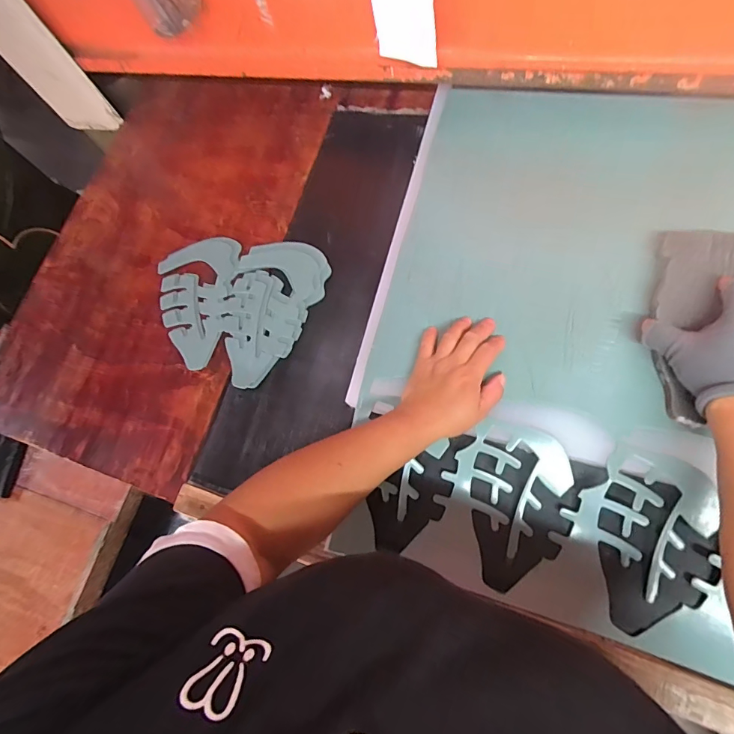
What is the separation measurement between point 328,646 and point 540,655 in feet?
0.394

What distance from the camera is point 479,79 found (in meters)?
0.539

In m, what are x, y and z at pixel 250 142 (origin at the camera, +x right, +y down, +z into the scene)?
(-0.186, -0.358, 0.695)

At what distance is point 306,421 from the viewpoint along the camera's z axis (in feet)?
1.766

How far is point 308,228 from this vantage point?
61.7cm

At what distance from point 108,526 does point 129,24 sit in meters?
0.833

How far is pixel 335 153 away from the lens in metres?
0.643

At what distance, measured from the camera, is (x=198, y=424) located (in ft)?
1.937

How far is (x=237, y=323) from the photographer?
0.598 m

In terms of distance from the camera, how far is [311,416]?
0.539m

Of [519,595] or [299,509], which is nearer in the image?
[299,509]

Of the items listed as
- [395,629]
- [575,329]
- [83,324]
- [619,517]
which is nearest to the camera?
[395,629]

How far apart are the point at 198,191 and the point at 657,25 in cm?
61.5

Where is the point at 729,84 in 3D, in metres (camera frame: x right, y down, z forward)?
(0.382, -0.298, 0.460)

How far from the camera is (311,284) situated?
58.1cm

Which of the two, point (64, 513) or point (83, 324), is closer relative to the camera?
point (83, 324)

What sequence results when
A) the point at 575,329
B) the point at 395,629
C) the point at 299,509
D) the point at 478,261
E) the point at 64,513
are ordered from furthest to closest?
the point at 64,513 → the point at 478,261 → the point at 575,329 → the point at 299,509 → the point at 395,629

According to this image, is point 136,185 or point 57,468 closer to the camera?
point 136,185

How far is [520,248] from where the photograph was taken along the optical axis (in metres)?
0.522

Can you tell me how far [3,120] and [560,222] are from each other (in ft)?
5.334

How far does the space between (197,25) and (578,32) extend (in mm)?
459

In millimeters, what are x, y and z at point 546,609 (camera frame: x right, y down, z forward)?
(171, 232, 417)

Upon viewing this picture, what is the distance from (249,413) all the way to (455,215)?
0.362 m
